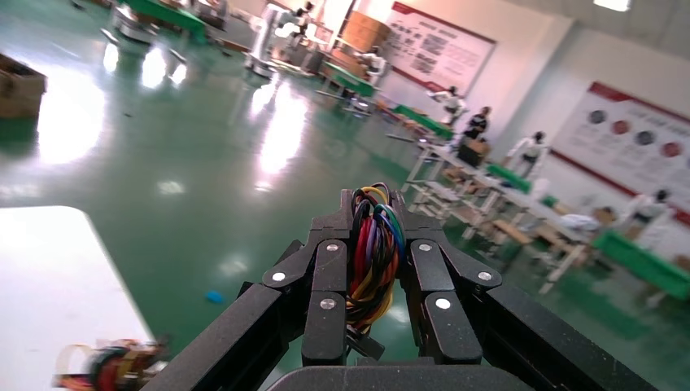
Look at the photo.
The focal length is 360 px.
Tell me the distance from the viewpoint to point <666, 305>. Looking through the camera, point <666, 305> is about 5544 millimetres away.
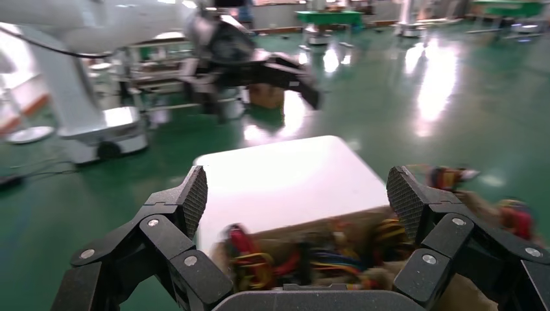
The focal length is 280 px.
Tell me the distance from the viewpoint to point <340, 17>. Looking through the camera, point <340, 17> is about 5953 millimetres away.
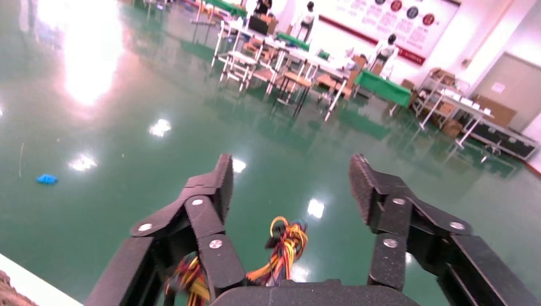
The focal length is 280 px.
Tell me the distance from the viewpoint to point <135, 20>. Looking through the camera, point <135, 20> is about 4746 millimetres away.
